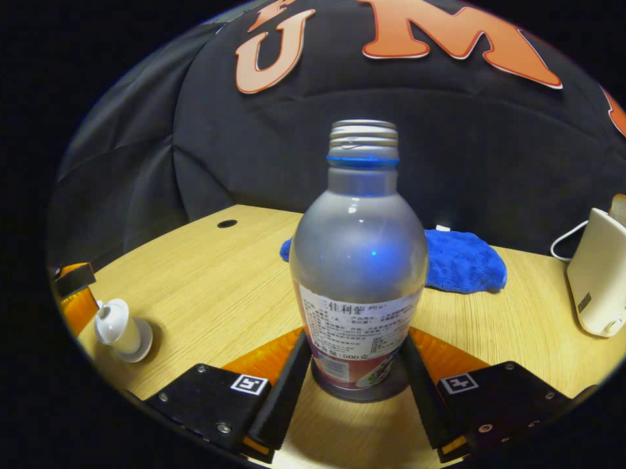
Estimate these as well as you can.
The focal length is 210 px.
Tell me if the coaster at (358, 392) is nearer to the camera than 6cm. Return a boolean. false
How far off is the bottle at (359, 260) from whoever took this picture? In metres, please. 0.070m
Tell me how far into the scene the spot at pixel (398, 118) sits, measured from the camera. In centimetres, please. 27.3cm
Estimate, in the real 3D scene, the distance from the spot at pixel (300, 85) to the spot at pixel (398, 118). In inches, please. 8.7in
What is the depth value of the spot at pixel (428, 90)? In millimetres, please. 213mm
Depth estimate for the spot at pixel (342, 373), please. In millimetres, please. 107mm
